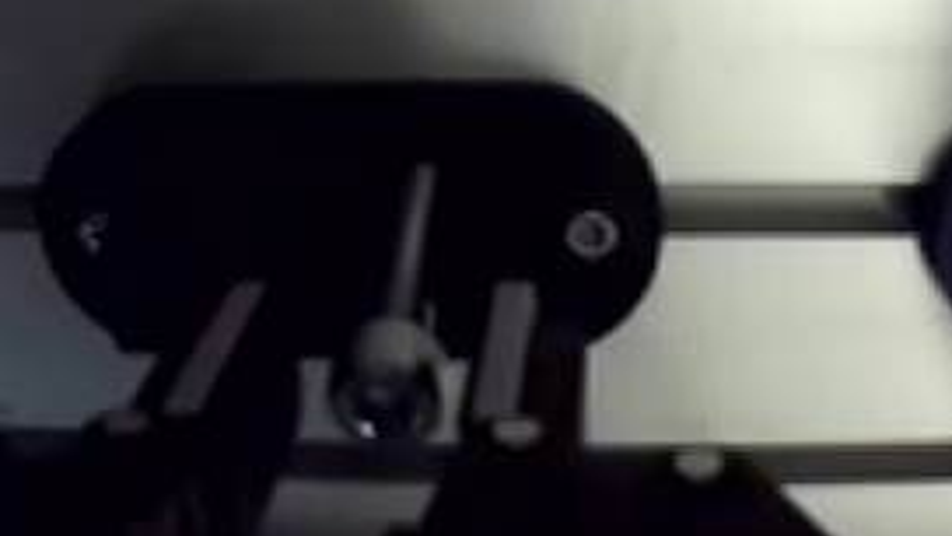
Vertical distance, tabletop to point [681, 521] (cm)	10.1
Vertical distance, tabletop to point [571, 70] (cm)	0.0
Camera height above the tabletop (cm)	20.4
